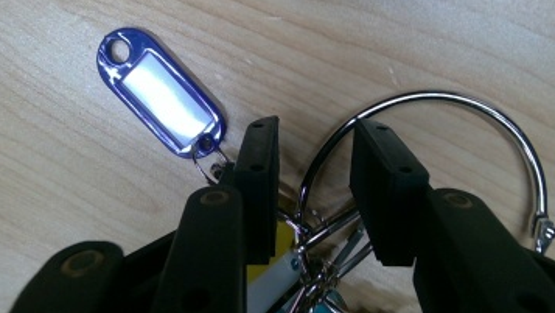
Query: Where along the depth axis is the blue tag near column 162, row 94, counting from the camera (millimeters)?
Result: 105 mm
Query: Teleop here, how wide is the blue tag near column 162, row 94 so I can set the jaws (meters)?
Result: 0.021 m
